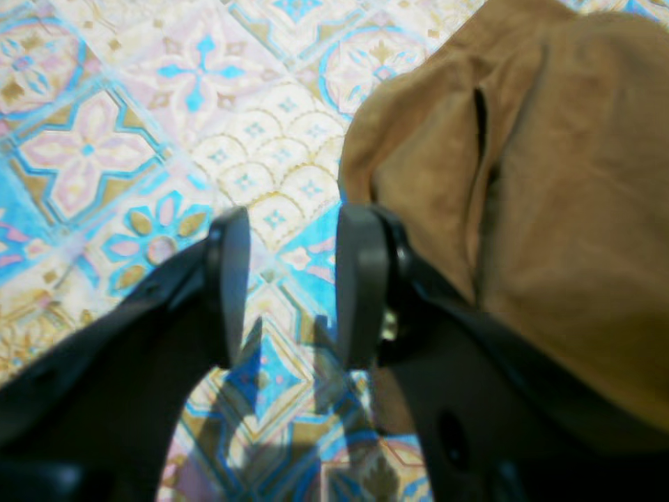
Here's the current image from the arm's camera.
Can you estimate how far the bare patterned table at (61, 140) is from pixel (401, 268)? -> 25.6 centimeters
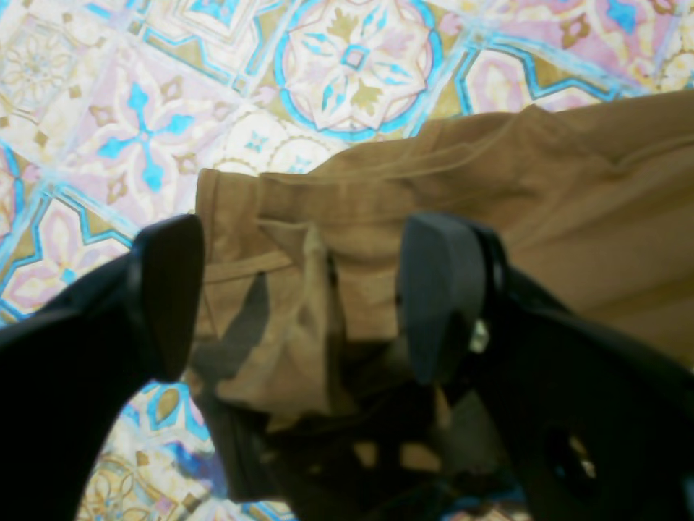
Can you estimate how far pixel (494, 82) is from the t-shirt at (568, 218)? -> 8.2 centimeters
